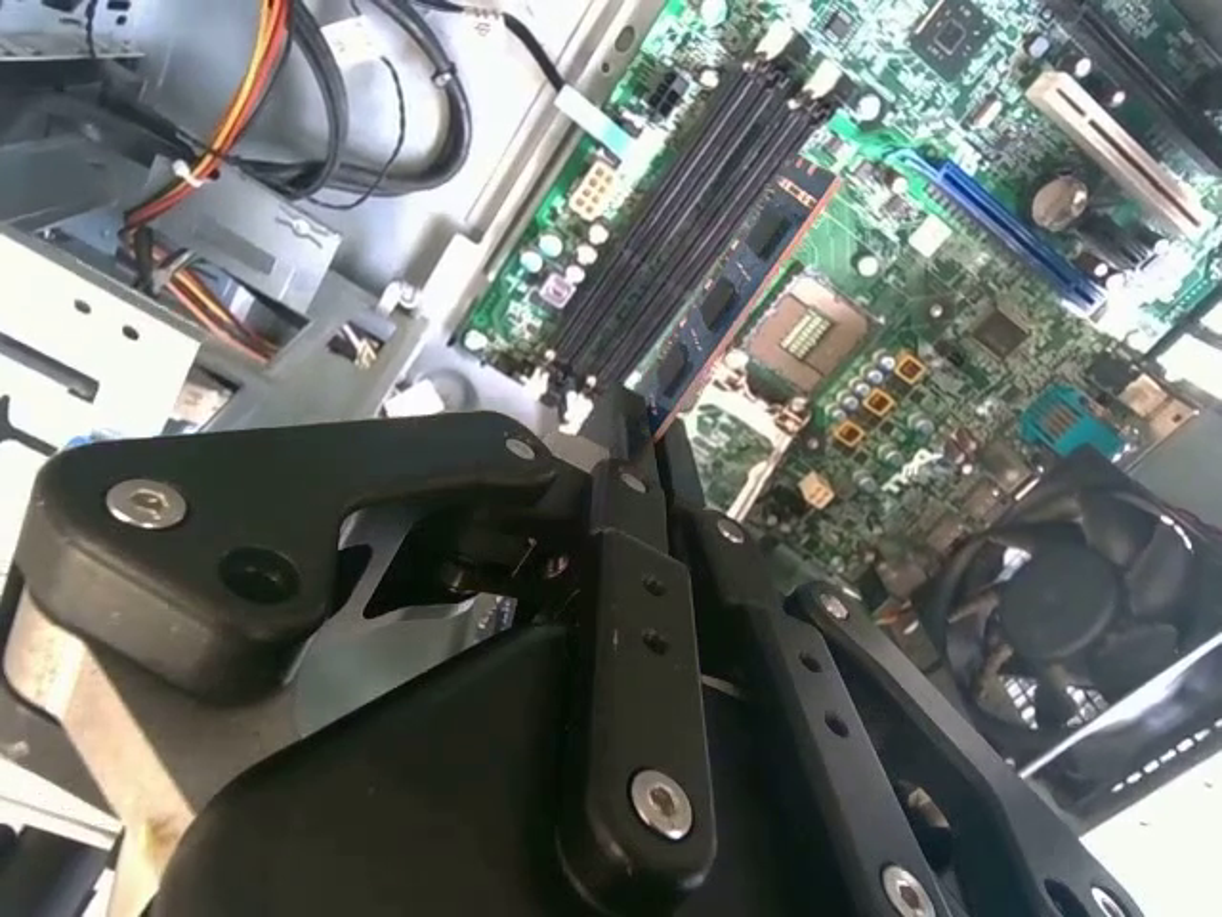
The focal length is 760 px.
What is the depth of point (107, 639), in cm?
6.5
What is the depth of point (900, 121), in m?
0.272
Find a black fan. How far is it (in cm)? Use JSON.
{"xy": [1066, 600], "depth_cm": 25.7}
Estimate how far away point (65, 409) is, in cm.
16.8
